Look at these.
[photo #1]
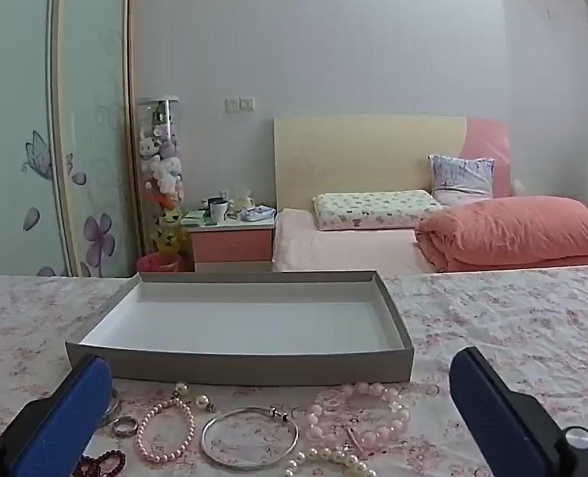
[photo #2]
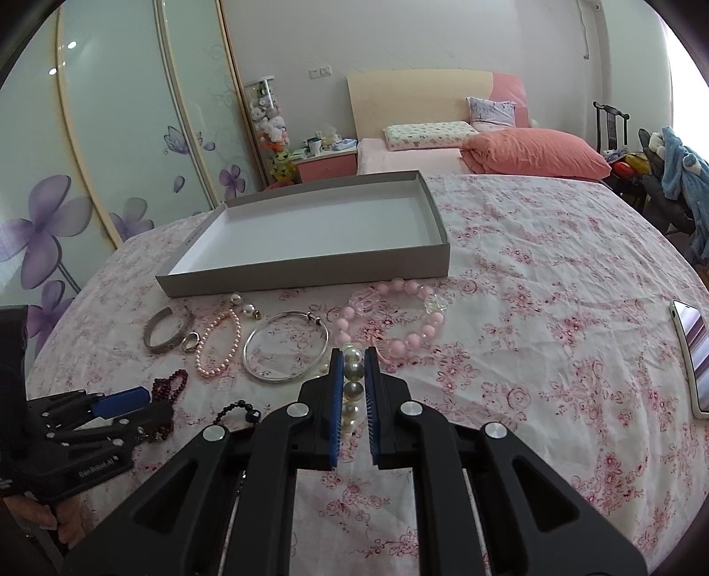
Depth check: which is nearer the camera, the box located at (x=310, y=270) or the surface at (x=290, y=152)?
the box located at (x=310, y=270)
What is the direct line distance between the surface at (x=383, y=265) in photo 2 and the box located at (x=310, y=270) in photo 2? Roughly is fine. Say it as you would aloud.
six centimetres
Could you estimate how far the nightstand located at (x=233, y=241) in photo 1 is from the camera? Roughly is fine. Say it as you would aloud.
two hundred seventeen centimetres
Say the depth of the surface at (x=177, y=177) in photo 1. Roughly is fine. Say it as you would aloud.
two hundred twenty-eight centimetres
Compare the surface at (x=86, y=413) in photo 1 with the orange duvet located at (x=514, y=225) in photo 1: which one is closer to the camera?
the surface at (x=86, y=413) in photo 1
